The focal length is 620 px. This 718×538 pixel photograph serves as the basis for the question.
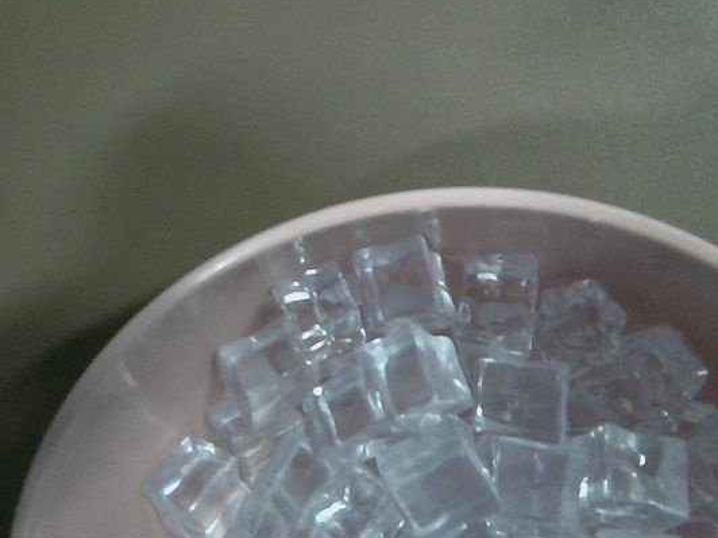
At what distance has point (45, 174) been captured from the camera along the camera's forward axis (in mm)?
223

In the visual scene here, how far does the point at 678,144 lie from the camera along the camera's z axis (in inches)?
8.11

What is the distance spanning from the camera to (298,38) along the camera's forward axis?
0.211 m

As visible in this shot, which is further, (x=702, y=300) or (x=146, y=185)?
(x=146, y=185)

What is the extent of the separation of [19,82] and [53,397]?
114mm

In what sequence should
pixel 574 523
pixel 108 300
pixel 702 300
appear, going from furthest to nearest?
pixel 108 300
pixel 574 523
pixel 702 300

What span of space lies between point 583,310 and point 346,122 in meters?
0.100

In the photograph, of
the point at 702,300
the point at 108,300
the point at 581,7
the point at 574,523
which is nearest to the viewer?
the point at 702,300

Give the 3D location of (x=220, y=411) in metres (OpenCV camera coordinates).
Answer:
(-0.041, 0.043, 0.187)

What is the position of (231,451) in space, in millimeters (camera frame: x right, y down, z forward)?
(-38, 55, 187)

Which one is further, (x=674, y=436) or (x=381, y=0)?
(x=381, y=0)

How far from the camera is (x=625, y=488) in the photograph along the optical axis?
16.0 centimetres

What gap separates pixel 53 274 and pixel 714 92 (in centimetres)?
23.6

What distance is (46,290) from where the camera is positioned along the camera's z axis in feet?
0.750

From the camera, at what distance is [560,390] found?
167 mm

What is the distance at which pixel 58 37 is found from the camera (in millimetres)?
217

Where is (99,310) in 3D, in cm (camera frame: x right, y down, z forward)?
(-9.4, 1.5, 22.8)

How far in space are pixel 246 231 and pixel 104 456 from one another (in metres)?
0.092

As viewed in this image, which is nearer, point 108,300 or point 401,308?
point 401,308

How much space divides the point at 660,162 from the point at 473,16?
0.079 metres

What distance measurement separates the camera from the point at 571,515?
0.162 m

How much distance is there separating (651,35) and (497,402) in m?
0.130

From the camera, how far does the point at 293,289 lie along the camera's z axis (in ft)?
0.543
